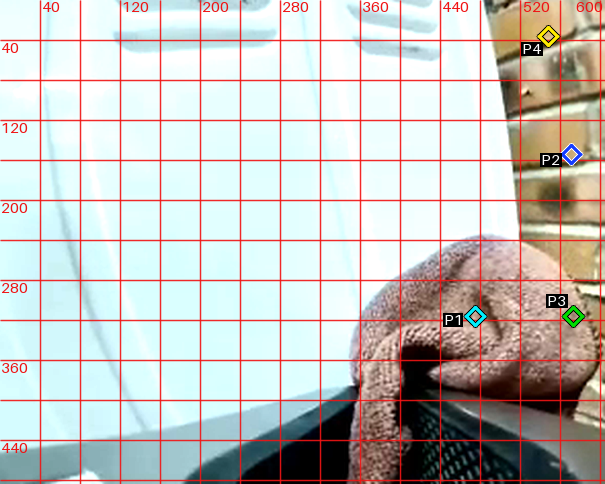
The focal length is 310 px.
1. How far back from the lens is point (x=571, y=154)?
Around 21.2 cm
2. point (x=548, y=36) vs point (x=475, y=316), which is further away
Point (x=548, y=36)
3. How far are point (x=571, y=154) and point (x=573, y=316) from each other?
Around 24.5 cm
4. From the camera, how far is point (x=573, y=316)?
Around 6.8 cm
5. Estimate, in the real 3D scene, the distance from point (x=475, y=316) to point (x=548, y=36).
Around 30.0 cm
